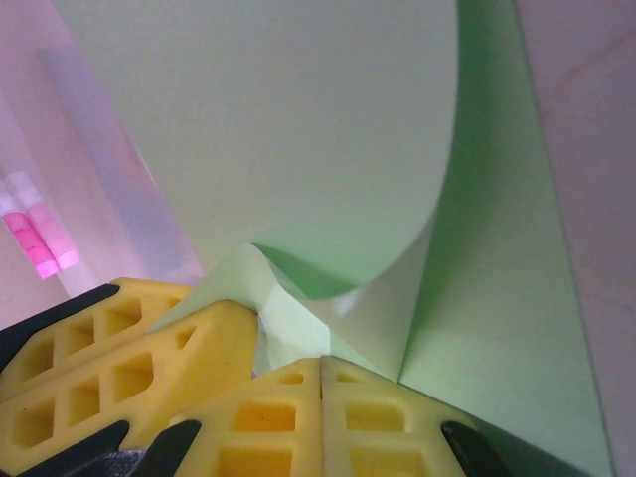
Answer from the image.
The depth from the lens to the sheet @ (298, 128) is 6.3 centimetres.
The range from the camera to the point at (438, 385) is 6.7 centimetres.
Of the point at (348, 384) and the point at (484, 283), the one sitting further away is the point at (348, 384).
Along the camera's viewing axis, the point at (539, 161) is 4.0 centimetres out.
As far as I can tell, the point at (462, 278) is 5.3 centimetres from the camera.
